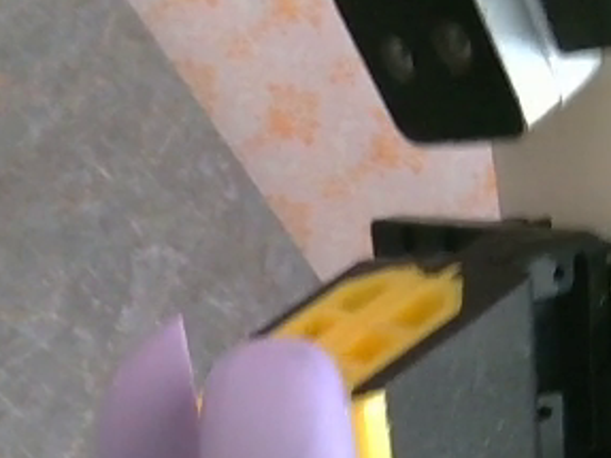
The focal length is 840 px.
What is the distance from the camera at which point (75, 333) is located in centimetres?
42.8

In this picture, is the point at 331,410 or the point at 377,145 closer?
the point at 331,410

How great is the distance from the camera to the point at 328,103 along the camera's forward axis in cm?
70.9

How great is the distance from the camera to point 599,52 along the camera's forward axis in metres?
0.155

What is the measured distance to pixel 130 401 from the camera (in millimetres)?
118

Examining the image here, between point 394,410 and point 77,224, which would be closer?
point 394,410

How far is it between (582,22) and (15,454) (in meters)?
0.302

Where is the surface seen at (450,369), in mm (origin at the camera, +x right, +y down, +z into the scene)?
(23, 23, 136)

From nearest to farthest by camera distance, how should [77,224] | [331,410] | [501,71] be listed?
[331,410] → [501,71] → [77,224]

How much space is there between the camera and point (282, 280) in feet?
2.069

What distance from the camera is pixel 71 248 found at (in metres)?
0.463

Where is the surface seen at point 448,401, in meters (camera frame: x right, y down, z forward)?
(0.023, 0.028, 0.136)

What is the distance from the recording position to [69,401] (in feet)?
1.306

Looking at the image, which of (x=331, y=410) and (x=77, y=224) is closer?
(x=331, y=410)

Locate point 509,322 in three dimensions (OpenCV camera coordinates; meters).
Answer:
(0.034, 0.016, 0.142)

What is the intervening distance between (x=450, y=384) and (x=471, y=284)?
2.2cm

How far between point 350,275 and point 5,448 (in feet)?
0.793

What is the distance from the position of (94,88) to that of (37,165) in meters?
0.109

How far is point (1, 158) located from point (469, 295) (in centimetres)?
37.0

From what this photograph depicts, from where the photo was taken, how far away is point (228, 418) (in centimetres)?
10.2

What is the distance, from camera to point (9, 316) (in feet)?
1.307

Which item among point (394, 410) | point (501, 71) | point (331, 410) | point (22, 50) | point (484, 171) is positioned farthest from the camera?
point (484, 171)

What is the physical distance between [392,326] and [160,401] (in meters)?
0.050
